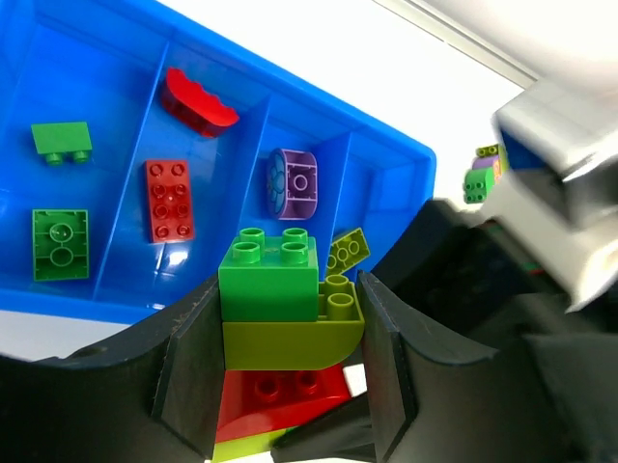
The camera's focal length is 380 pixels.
Picture-wise, does getting the green brick at (266, 272) to the blue tray at (84, 60) require moving it down or up?
A) down
B) up
-> B
Move the blue tray at (84, 60), not the camera: which way, horizontally, gets it centred in the image?
A) left
B) right
-> B
I'm trying to figure out the layout here. Is the blue tray at (84, 60) on the left or the right of the green brick at (266, 272) in the photo?
A) right
B) left
-> B
Is the green brick at (266, 272) narrow enough for gripper fingers that max out at 2.1 inches?
A) Yes
B) No
-> A
depth relative to the camera, the blue tray at (84, 60) vs the green brick at (266, 272): farther or closer?
A) farther
B) closer
-> A
